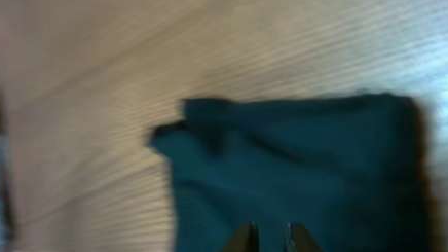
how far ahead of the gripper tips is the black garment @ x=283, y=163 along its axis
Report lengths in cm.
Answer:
about 11.0 centimeters
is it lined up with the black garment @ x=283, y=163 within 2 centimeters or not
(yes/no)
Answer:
no
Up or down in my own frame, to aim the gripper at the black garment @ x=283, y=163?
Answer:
down
